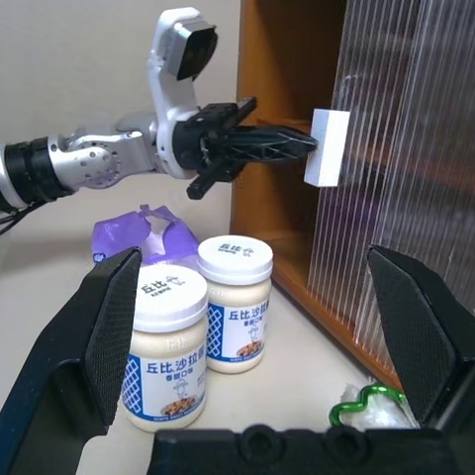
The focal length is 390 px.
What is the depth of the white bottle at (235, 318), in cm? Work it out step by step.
True span ≈ 9.9 cm
Opposite edges: (235, 236), (235, 372)
Span in the image = 372 - 236 = 136 px
Distance from the camera = focal length * true span / span in the image = 390 * 9.9 / 136 = 28.4 cm
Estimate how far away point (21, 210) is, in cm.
36.3
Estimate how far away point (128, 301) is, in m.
0.10
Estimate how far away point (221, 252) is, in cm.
27.1
